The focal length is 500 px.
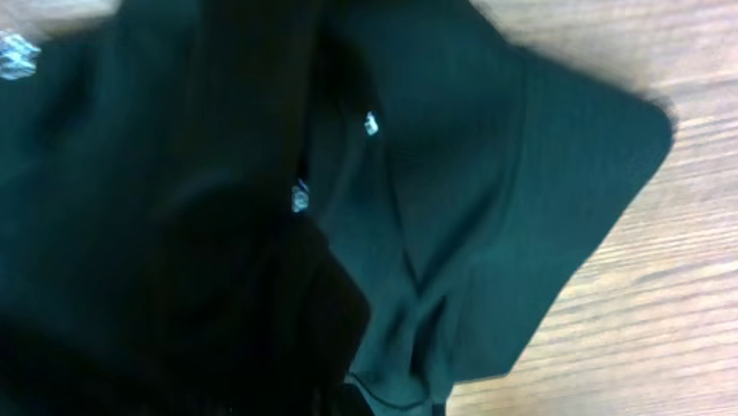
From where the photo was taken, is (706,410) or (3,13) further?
(706,410)

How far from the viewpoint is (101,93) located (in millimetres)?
173

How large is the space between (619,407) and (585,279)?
10.9 cm

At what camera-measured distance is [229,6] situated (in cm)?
15.8

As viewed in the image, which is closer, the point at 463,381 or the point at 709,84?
the point at 709,84

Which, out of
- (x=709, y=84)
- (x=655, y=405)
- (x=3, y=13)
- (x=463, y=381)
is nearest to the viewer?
(x=3, y=13)

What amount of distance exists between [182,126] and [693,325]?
0.893ft

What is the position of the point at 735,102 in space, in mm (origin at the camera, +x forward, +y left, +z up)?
(210, -143, 41)

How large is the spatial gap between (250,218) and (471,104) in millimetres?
90

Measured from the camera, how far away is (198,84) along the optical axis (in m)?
0.163

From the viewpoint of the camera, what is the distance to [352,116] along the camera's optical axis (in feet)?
0.606

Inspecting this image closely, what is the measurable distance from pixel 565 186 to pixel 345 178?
0.087 m

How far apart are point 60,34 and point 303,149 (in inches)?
3.73

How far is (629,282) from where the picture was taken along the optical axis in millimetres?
256

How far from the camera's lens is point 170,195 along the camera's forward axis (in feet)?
0.566

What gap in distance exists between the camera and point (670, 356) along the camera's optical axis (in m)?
0.286

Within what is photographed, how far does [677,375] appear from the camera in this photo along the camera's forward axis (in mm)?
295

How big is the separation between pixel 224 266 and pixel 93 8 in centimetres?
10.0

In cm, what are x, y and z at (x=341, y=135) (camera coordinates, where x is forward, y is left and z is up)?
(18.5, 1.0, 2.7)

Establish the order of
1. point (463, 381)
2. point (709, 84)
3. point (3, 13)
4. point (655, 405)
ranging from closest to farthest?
1. point (3, 13)
2. point (709, 84)
3. point (463, 381)
4. point (655, 405)

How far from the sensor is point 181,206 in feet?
0.566

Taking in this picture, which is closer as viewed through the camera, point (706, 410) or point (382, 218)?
point (382, 218)

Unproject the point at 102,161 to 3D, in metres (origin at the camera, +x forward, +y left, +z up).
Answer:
(0.177, 0.098, 0.017)
